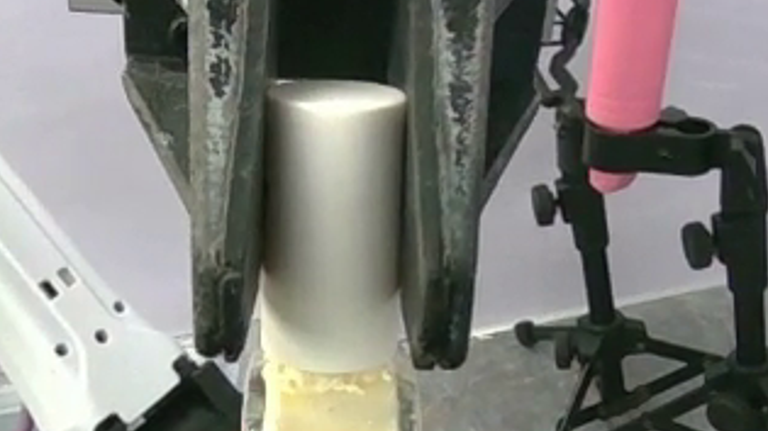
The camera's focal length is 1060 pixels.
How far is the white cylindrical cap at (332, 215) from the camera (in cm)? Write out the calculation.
Actual span ≈ 3.2 cm
Edges: (327, 371), (337, 82)
Apparent span = √((337 − 327)² + (371 − 82)²) = 289 px
Depth = focal length × actual span / apparent span = 1060 × 3.2 / 289 = 11.7 cm
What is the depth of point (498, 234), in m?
0.77
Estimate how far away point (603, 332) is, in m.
0.58
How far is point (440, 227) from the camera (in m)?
0.10
